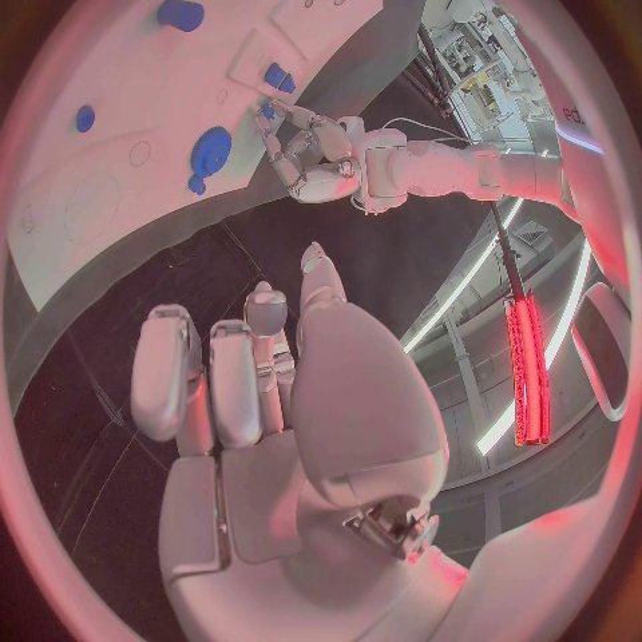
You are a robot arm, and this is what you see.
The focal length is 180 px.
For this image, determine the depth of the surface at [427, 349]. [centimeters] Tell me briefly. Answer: The camera is separated from the surface at [427, 349] by 251.6 cm.
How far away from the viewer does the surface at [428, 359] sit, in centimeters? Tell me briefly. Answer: In this image, the depth of the surface at [428, 359] is roughly 257.5 cm.
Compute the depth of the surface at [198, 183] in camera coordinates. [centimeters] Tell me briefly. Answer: The surface at [198, 183] appears at a camera distance of 19.0 cm.
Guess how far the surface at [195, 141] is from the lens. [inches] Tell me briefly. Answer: The surface at [195, 141] is at a depth of 5.8 in.
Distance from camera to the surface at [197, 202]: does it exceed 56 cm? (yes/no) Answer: no
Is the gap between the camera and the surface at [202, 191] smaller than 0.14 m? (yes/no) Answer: no
